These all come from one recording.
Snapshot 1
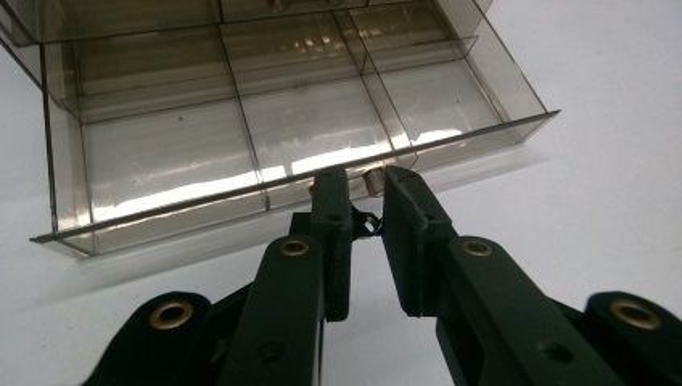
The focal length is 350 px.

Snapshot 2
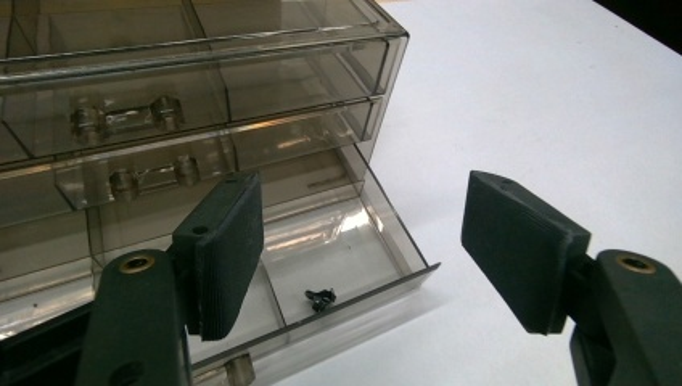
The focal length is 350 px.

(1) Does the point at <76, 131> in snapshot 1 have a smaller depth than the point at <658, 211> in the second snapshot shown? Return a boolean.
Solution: true
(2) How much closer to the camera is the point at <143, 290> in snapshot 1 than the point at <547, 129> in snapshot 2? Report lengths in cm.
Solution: 15.7 centimetres
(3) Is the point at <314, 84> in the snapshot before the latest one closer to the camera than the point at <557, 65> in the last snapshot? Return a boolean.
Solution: true
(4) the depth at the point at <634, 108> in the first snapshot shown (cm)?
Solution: 22.7 centimetres
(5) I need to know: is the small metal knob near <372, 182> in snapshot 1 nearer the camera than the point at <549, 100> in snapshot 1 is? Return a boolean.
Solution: true
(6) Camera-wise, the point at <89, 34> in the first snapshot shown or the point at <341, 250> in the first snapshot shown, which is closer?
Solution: the point at <341, 250> in the first snapshot shown
